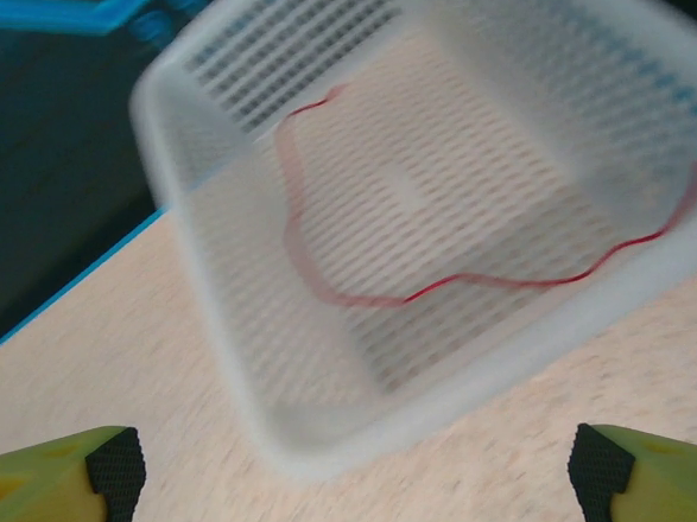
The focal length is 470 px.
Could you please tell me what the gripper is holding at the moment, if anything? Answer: Nothing; it's open and empty.
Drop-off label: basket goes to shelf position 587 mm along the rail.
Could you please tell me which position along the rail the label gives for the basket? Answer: The label gives 587 mm along the rail for the basket.
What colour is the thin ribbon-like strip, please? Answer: Red.
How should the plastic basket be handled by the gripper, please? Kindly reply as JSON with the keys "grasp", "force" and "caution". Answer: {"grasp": "pinch one wall at the rim", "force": "gentle to moderate", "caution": "keep it level so that nothing inside falls out"}
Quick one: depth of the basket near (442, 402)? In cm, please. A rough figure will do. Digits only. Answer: 19
